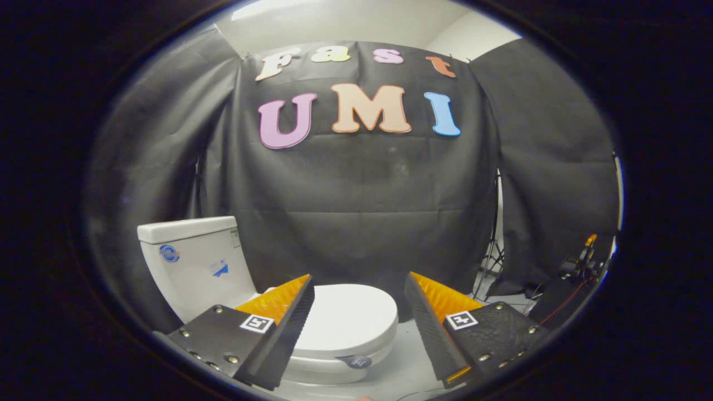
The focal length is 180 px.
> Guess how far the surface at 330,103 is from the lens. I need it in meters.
It's roughly 0.734 meters from the lens.
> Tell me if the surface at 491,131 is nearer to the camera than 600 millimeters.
no
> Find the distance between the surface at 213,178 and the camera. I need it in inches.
Roughly 25.5 inches from the viewpoint.
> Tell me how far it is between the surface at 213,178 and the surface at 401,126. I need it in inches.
About 36.9 inches apart.
